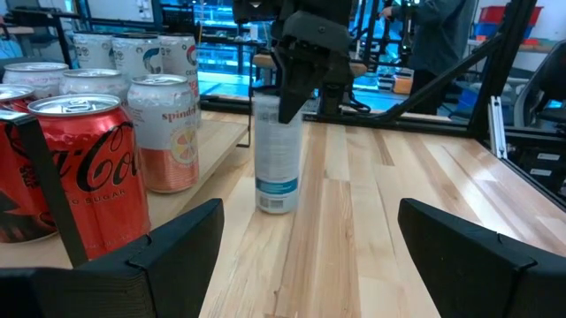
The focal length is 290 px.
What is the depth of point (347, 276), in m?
0.293
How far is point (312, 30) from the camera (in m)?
0.237
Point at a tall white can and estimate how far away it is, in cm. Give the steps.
Position in the image: (278, 136)
Edge pixels: (255, 153), (300, 153)
Span in the image = 300 - 255 = 45 px
Real span: about 5.4 cm
Depth = focal length * real span / span in the image = 290 * 5.4 / 45 = 34.8 cm
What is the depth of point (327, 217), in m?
0.381
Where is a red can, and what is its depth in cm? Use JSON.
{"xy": [26, 220], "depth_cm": 22.6}
